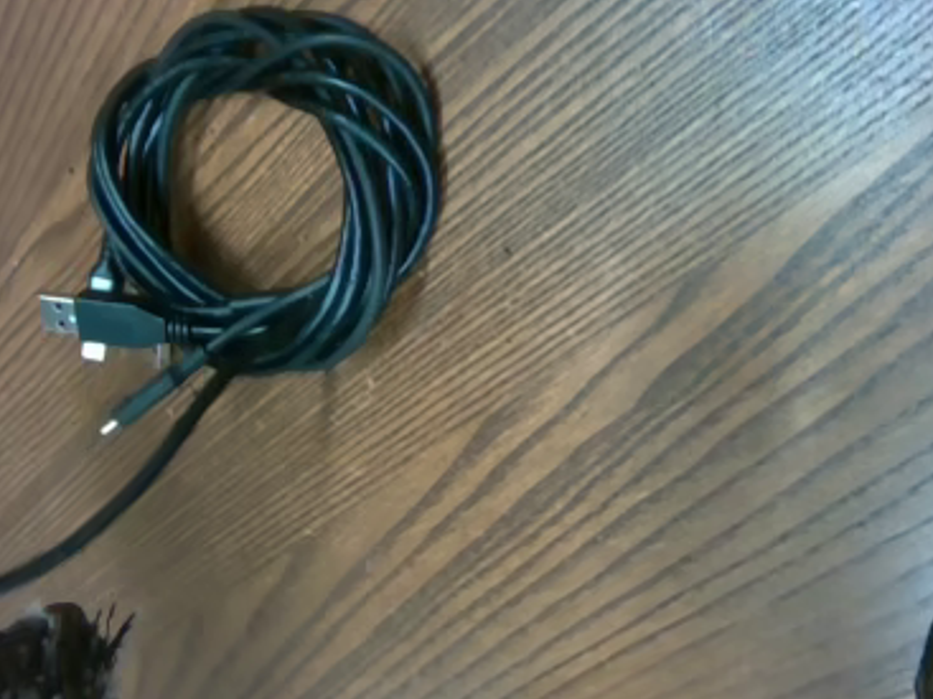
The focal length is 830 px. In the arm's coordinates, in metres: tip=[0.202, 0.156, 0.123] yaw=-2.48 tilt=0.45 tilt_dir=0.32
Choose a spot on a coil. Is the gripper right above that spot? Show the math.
Coil: pixel (263, 189)
Where the gripper would land: (740, 355)
Error right in the image: about -0.155 m
Error up in the image: about 0.035 m
Image right, in the arm's axes = (cos(yaw), sin(yaw)) = (cos(-2.48), sin(-2.48)) = (-0.789, -0.614)
Image up, in the arm's axes = (-sin(yaw), cos(yaw)) = (0.614, -0.789)
Move = error right * image right + error up * image up = -0.155 * (-0.789, -0.614) + 0.035 * (0.614, -0.789) = (0.144, 0.068) m
Goal = tip + move = (0.202, 0.156) + (0.144, 0.068) = (0.346, 0.224) m
Length of the move = sqrt(0.144^2 + 0.068^2) = 0.159 m
Lined up (within 0.02 m)? 0.159 >= 0.02, so no
